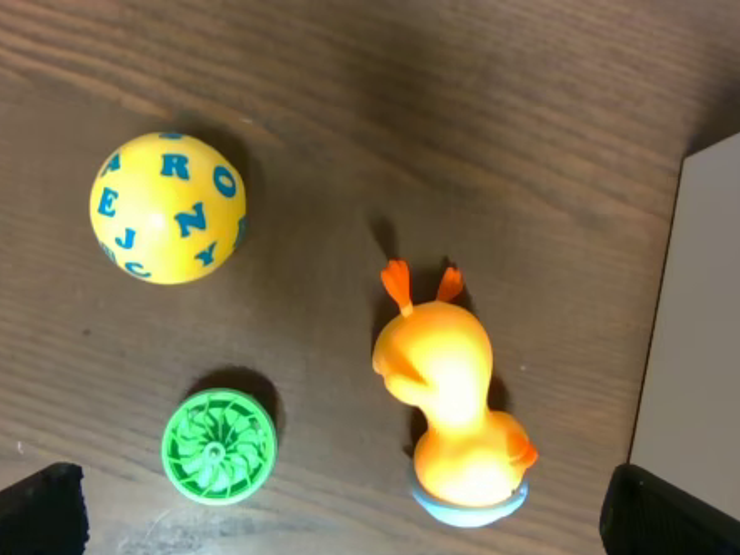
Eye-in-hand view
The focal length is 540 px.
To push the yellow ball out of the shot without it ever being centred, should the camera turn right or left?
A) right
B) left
A
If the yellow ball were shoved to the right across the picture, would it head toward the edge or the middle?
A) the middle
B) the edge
A
